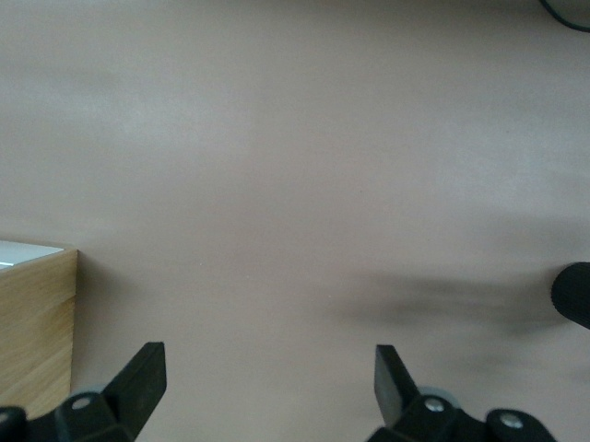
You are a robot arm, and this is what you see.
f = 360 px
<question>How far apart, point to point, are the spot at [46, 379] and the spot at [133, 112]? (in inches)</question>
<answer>about 16 inches</answer>
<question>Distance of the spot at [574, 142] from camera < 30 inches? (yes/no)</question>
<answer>yes</answer>
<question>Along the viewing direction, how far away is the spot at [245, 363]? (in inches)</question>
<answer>about 22 inches</answer>
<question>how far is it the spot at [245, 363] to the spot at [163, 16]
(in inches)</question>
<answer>about 21 inches</answer>
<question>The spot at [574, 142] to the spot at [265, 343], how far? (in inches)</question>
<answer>about 22 inches</answer>
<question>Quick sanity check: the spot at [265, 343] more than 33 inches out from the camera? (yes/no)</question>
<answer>no</answer>
